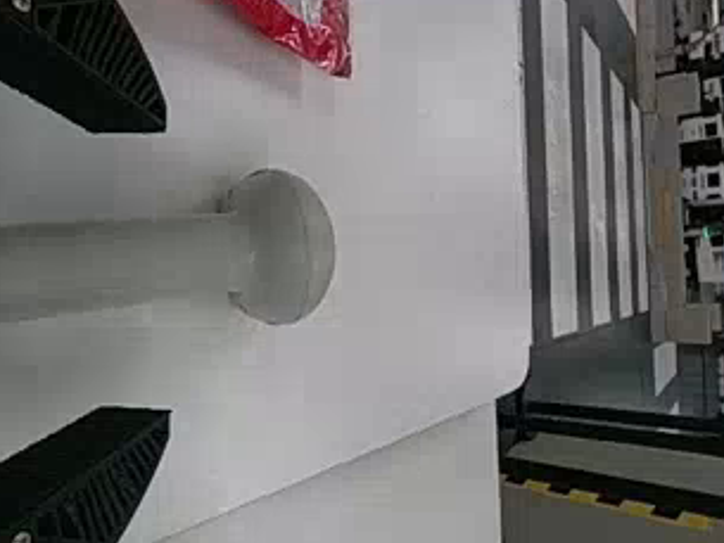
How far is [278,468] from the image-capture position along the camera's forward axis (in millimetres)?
296

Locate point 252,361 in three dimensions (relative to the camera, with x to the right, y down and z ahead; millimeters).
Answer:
(-60, 49, 282)

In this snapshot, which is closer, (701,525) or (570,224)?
(701,525)

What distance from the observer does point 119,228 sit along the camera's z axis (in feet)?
0.65

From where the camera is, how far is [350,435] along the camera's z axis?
1.133 ft

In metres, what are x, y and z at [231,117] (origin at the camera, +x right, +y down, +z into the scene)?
(-0.070, -0.082, 0.273)

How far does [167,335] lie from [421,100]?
0.941 ft

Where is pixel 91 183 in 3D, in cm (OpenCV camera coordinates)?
(-11.5, -3.7, 21.7)

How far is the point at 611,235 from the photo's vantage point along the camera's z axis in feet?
14.15

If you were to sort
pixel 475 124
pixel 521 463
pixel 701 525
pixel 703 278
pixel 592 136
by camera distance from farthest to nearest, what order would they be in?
pixel 703 278 > pixel 592 136 > pixel 701 525 > pixel 521 463 > pixel 475 124

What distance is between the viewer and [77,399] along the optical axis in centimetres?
21.0

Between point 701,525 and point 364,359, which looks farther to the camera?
point 701,525

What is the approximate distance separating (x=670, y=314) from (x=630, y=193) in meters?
1.80

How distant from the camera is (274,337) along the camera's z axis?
29.4 centimetres

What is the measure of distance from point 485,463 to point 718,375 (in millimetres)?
15038

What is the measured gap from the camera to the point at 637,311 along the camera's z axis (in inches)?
202.36

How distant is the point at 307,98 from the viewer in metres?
0.32

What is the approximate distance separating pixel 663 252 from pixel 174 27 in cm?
695.8

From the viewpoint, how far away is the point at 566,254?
328.6cm

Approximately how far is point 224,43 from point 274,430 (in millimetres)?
214

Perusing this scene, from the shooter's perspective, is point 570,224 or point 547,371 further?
point 570,224

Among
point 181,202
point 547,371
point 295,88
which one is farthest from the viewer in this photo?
point 547,371

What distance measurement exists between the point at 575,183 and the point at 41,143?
3742 mm
